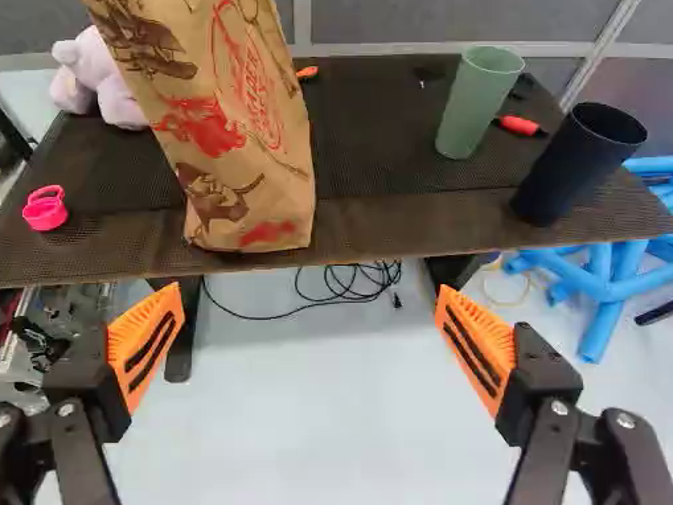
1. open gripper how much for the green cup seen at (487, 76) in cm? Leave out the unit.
7.8
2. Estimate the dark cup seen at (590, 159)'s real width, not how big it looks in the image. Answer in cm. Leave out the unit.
8.4
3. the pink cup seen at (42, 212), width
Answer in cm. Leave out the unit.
5.7
